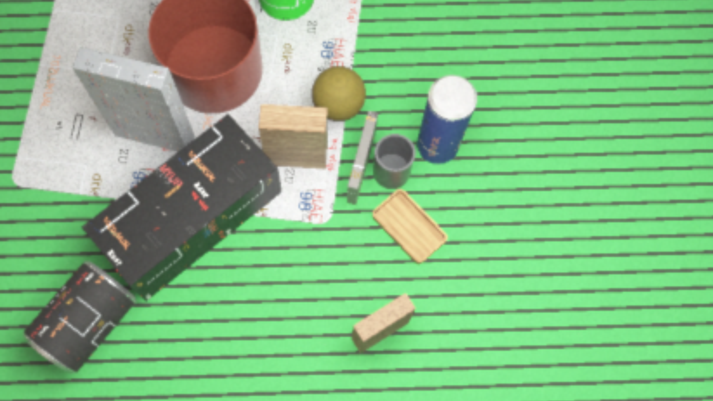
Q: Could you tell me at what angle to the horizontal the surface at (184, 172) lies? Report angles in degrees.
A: Roughly 0°.
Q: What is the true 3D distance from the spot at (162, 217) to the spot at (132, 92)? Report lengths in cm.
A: Roughly 13.7 cm.
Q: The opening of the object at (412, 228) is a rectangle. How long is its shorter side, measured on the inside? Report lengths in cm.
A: Roughly 4.5 cm.
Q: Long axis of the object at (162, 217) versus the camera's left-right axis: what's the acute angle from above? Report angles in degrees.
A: Roughly 41°.
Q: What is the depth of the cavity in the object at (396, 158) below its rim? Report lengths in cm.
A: Roughly 5.2 cm.
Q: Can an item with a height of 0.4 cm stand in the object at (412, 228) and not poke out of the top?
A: Yep.
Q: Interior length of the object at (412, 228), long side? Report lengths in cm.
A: Roughly 8.1 cm.
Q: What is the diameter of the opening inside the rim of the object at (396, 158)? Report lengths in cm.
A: Roughly 4.2 cm.
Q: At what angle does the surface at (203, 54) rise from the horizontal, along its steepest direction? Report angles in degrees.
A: Roughly 0°.
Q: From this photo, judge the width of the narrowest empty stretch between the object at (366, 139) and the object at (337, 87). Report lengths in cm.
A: Roughly 1.5 cm.
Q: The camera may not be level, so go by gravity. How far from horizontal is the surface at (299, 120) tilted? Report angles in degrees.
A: Roughly 1°.
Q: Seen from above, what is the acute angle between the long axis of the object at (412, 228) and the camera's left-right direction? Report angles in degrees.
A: Roughly 48°.
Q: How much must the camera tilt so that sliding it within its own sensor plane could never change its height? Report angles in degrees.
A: Roughly 20°.
